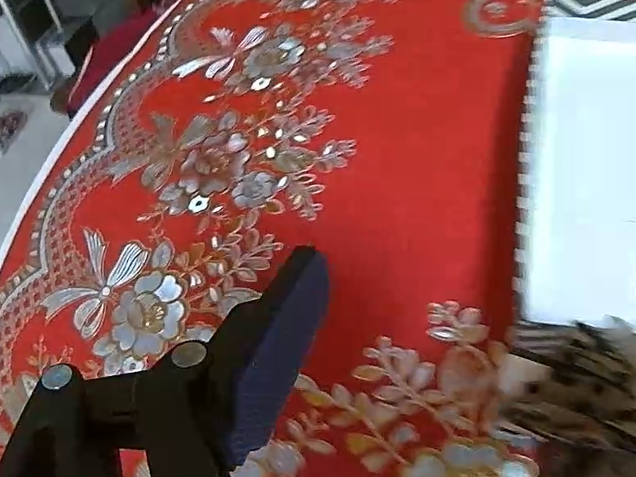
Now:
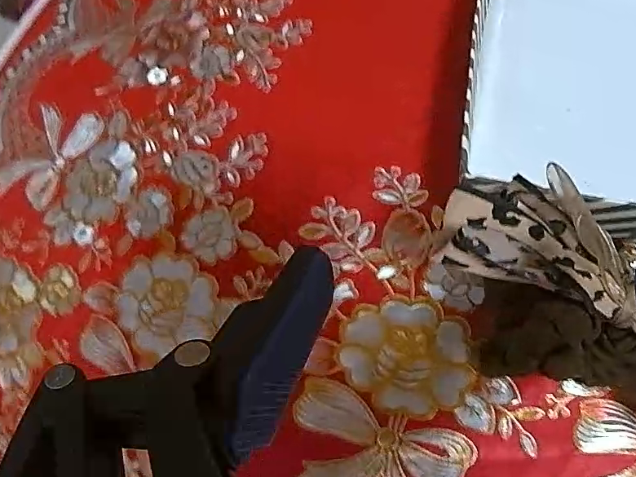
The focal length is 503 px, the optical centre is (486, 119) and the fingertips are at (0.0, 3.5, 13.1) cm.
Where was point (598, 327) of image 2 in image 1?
out of view
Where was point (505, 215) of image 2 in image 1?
[566, 376]
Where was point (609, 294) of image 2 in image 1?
out of view
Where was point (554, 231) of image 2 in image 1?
[616, 382]
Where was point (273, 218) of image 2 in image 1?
[325, 359]
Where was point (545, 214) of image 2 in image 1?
[607, 366]
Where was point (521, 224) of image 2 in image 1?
[583, 382]
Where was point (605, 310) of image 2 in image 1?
out of view
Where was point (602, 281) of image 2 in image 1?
out of view
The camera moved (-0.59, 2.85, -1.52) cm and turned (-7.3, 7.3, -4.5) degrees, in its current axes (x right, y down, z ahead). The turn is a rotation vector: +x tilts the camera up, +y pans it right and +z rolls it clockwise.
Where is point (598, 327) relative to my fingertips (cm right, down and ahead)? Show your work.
In image 1: out of view, so can't triangulate
Estimated depth ≈ 16.5 cm
Right of the camera ≈ 4.0 cm
Down from the camera ≈ 7.4 cm
From the fingertips = (right, down, depth) − fingertips = (4.0, 7.4, 16.5) − (0.0, 3.5, 13.1) = (4.0, 3.9, 3.4) cm
Between the fingers? no
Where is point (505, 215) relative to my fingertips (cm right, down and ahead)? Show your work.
In image 1: (566, 376)
Lens distortion: too large to triangulate
Estimated depth ≈ 15.9 cm
Right of the camera = (x − centre x) × depth / focal length = (505 − 486) × 15.9 / 503 = 0.6 cm
Down from the camera = (y − centre y) × depth / focal length = (215 − 119) × 15.9 / 503 = 3.0 cm
From the fingertips = (right, down, depth) − fingertips = (0.6, 3.0, 15.9) − (0.0, 3.5, 13.1) = (0.6, -0.5, 2.8) cm
Between the fingers? no
